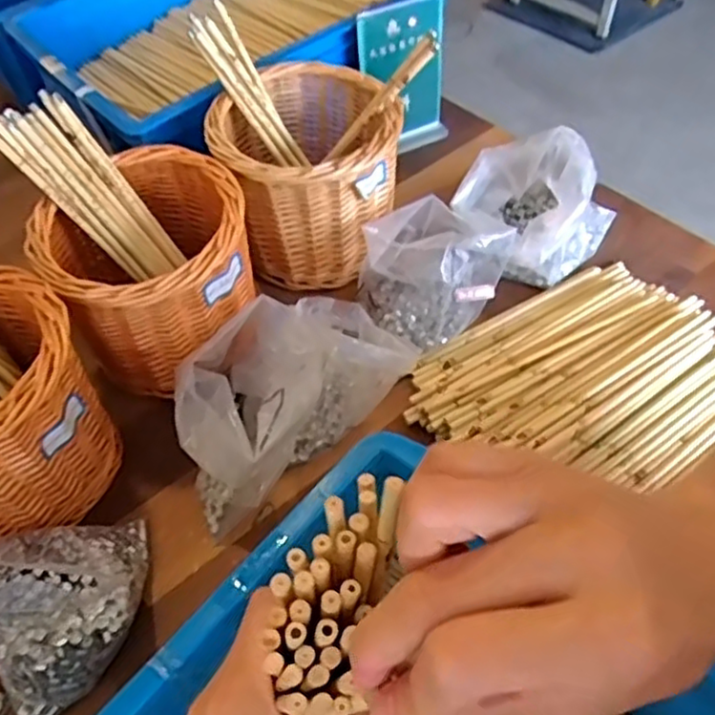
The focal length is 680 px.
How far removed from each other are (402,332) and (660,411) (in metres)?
0.223

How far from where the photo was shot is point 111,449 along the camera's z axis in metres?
0.547

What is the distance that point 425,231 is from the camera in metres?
0.653

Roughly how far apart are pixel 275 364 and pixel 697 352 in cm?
35.7

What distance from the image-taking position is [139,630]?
48.7 cm

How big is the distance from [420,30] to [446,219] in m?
0.247

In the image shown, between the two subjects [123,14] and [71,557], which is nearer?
[71,557]

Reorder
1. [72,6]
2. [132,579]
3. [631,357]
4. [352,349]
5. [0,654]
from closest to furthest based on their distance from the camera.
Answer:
1. [0,654]
2. [132,579]
3. [352,349]
4. [631,357]
5. [72,6]

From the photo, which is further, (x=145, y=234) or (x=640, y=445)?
(x=145, y=234)

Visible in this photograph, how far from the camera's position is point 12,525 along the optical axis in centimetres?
48.8

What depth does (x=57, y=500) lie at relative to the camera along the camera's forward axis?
50.0 cm

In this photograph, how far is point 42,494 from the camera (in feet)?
1.583

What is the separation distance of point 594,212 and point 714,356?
207 mm

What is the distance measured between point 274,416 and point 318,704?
279 mm

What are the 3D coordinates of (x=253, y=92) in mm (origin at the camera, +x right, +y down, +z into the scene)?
(-95, -242, 623)

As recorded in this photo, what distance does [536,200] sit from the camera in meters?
0.721

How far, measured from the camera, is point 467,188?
2.214ft

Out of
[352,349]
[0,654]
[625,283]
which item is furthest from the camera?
[625,283]

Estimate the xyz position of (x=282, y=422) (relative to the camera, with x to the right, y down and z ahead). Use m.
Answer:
(-0.055, 0.047, 0.497)

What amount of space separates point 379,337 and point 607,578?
42.4 centimetres

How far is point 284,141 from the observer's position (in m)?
0.640

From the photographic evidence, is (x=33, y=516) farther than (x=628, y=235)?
No

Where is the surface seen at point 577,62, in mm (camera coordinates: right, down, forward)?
(792, -1064, 2466)
